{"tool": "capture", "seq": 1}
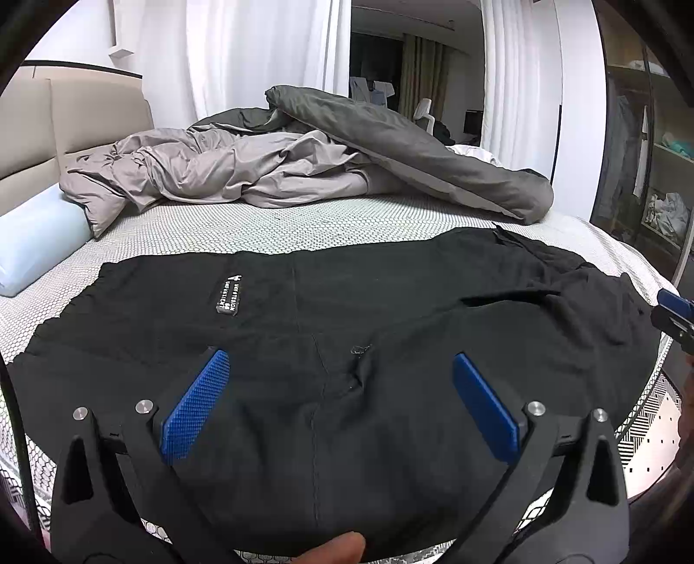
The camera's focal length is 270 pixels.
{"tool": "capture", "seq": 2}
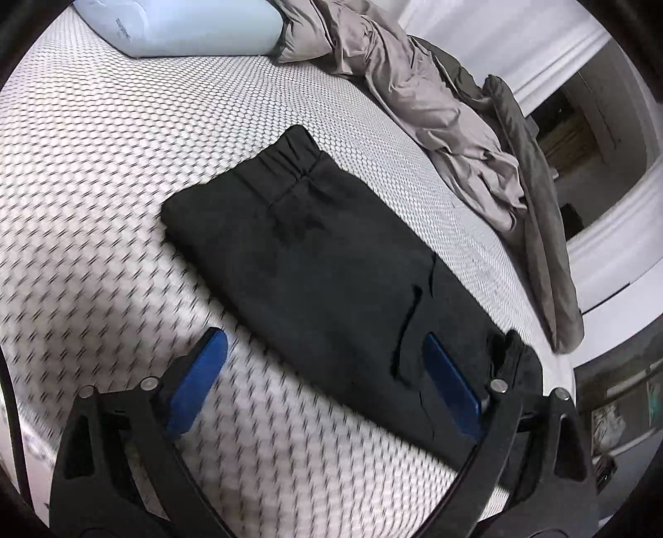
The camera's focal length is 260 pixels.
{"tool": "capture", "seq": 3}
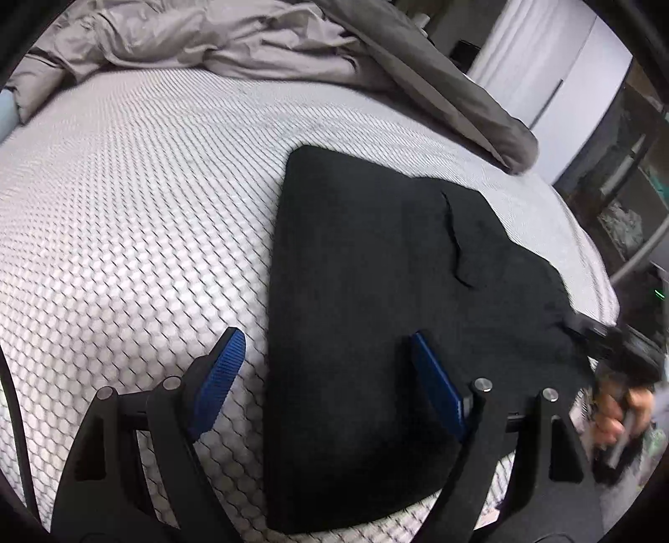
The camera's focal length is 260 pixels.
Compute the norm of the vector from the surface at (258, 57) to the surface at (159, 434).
61.7 centimetres.
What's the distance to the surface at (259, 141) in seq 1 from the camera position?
71.3 centimetres.
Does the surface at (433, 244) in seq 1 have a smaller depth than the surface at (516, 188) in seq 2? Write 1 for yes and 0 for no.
1
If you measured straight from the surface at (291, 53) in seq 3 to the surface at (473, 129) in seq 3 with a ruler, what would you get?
46.1 centimetres.
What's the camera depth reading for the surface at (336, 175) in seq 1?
70.9 centimetres.
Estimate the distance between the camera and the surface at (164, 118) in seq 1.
133.2 centimetres.
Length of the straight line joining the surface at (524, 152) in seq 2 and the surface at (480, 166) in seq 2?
27.4 centimetres.
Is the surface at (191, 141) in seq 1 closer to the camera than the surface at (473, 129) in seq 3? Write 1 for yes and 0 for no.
0
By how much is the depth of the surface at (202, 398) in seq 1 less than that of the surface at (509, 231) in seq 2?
60.3 centimetres.
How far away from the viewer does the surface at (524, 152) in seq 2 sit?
62.8 centimetres.
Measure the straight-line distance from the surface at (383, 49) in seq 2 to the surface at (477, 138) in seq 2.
37.8 centimetres.
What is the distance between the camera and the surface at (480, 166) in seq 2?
60.0 centimetres.
